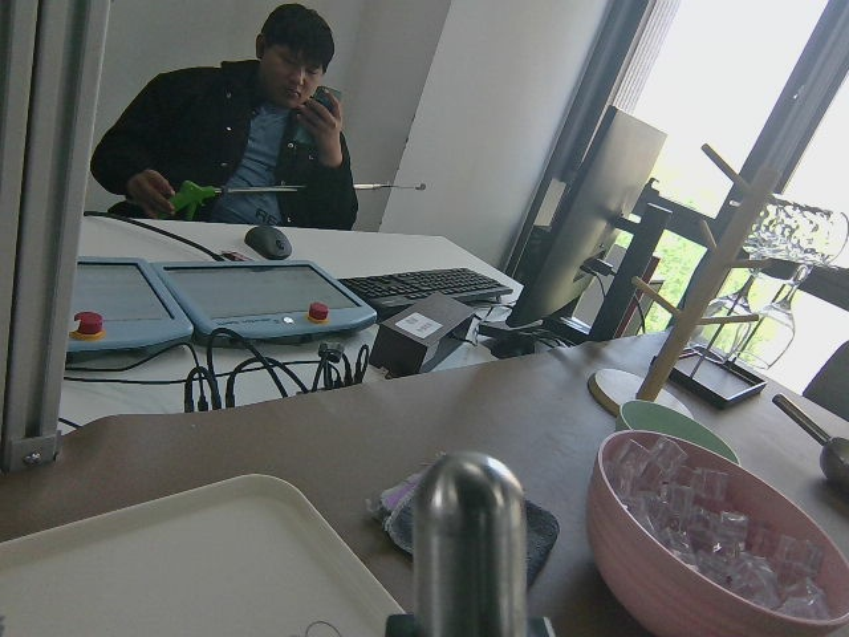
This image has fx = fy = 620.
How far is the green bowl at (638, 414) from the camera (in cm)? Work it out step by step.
True span ~ 12.3 cm
Edges: (620, 412), (723, 441)
Span in pixels = sqrt((723 - 620)**2 + (441 - 412)**2) = 107 px
Distance from the camera = focal length * true span / span in pixels = 620 * 12.3 / 107 = 71.3 cm
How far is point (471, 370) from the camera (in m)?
0.768
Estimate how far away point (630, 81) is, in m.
2.788
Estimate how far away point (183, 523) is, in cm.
40.9
